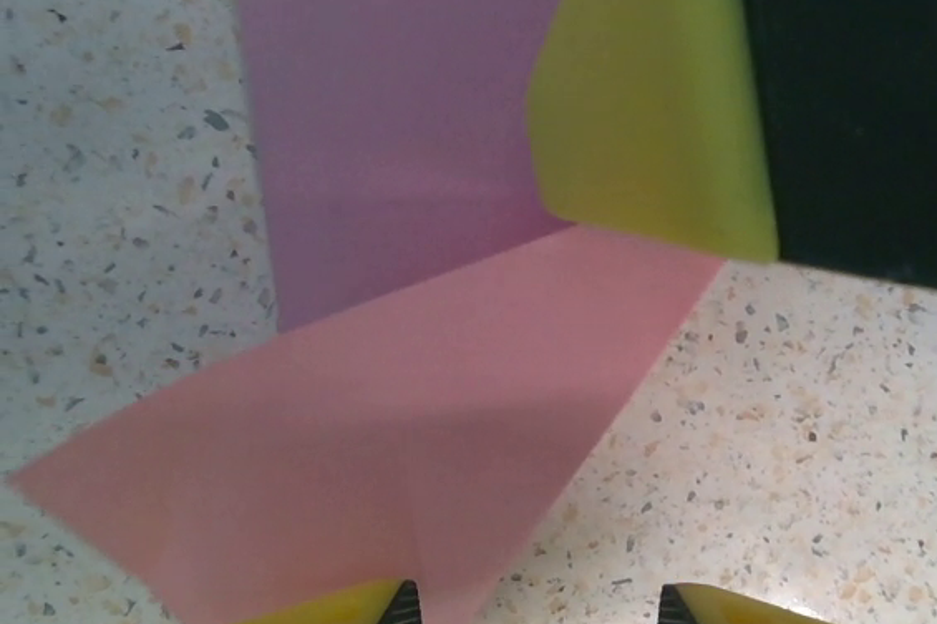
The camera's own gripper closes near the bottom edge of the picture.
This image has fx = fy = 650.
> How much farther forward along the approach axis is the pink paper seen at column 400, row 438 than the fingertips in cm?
4 centimetres
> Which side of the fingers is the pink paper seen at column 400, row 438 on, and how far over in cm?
3 centimetres to the left
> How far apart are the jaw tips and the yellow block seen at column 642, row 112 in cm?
7 centimetres
